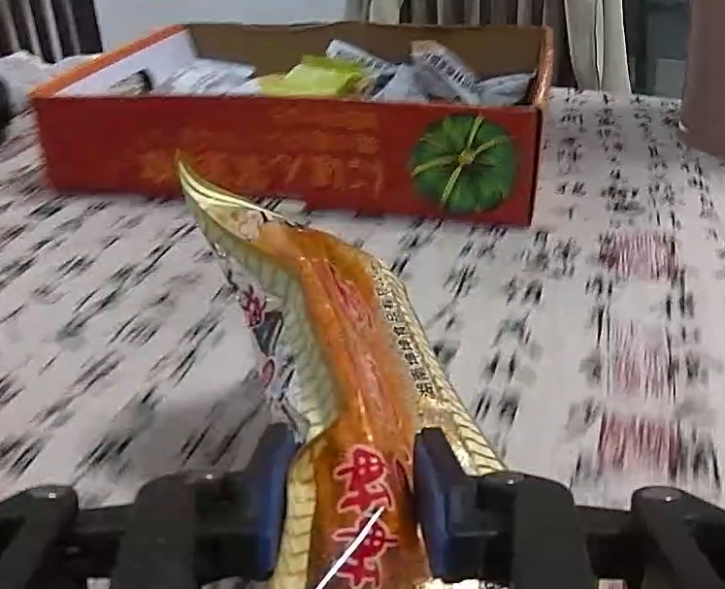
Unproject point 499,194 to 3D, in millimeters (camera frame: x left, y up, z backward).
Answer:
(-73, 53, -379)

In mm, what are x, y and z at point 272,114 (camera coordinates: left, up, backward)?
(49, 98, -385)

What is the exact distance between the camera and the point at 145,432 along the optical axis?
0.854 ft

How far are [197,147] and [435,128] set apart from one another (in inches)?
5.57

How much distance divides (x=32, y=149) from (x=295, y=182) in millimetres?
269

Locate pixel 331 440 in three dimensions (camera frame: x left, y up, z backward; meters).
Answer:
(0.006, -0.028, -0.136)

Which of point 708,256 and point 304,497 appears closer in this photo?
point 304,497

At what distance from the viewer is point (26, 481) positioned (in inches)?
9.32

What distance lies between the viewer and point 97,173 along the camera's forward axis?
0.442m

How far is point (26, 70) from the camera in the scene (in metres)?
0.767

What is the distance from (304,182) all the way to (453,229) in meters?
0.089

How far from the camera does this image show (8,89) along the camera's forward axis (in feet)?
2.037

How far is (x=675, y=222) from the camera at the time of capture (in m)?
0.390

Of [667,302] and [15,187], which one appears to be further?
[15,187]

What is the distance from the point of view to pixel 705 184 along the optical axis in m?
0.432

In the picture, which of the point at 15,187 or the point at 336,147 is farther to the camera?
the point at 15,187

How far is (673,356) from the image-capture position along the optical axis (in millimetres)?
286

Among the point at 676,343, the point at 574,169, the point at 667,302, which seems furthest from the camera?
the point at 574,169

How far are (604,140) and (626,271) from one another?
0.647ft

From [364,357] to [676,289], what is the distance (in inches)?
9.27

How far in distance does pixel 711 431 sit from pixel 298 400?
17.6 cm

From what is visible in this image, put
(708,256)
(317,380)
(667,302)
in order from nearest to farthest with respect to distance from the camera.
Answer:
(317,380) → (667,302) → (708,256)

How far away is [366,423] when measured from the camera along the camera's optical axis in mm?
136
